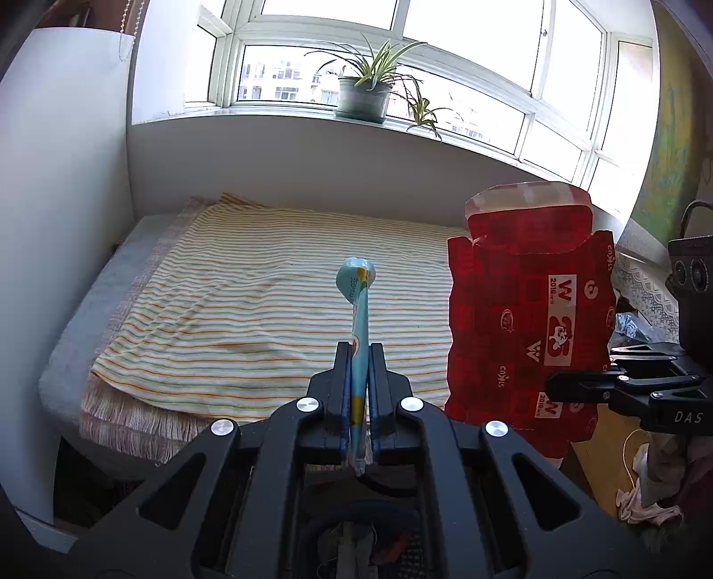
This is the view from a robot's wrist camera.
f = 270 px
Does point <152, 413> fall at a range of less than 0.3 m from the camera? (yes/no)

Yes

How far from the camera would you say point <322, 175> is?

0.490 m, roughly.

Is point <171, 435> nearer to the point the photo was taken from than point <331, 197>? (yes/no)

Yes

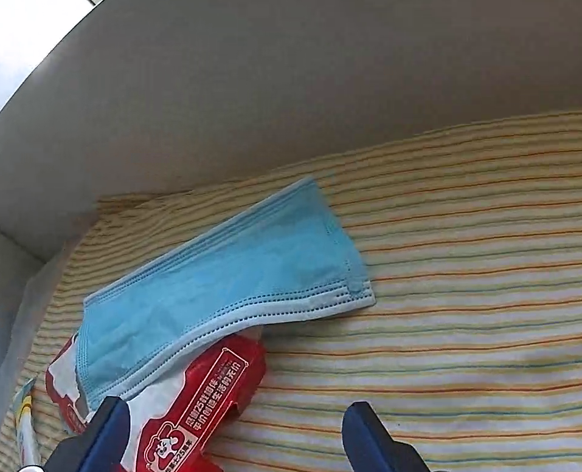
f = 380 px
Does point <483, 272> fall at a range of less than 0.07 m from the camera? (yes/no)

No

How far from the camera would you say point <458, 116> is?

0.226 m, roughly.

Is point <164, 5> nearer to the point the photo was taken from than point <59, 394>? (yes/no)

No

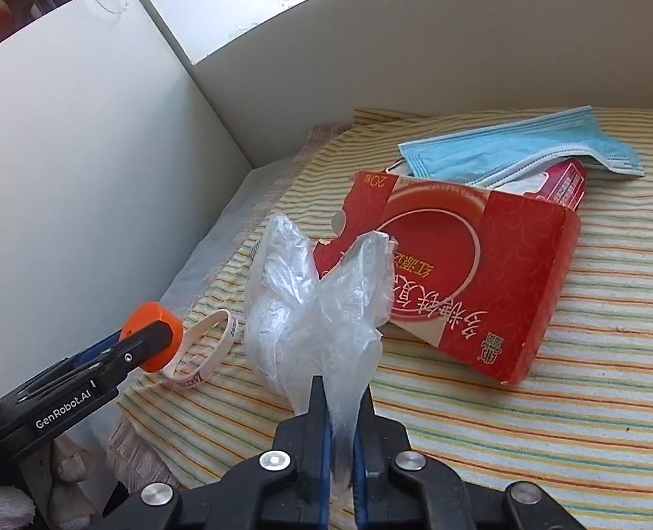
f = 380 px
Does point <220, 31> fall at a range of less than 0.9 m from the camera? (yes/no)

Yes

How far from the camera would you say point <290, 484> is?

0.071 m, roughly.

Is point <650, 342> nearer to the point the photo was taken from than point <124, 191>? (yes/no)

Yes

